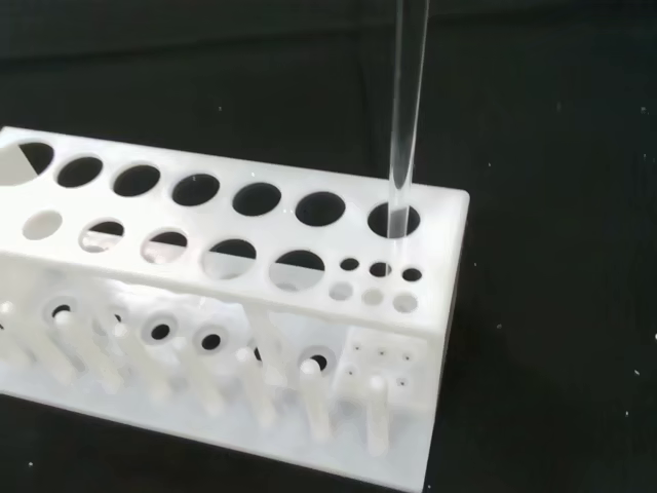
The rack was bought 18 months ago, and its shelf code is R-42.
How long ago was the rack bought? The rack was bought 18 months ago.
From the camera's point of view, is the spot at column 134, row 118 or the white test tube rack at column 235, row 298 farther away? The spot at column 134, row 118.
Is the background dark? Yes, it's black.
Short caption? Clear tube in a white rack
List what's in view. White test tube rack, clear glass tube, black surface
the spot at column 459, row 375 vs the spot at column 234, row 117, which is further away The spot at column 234, row 117.
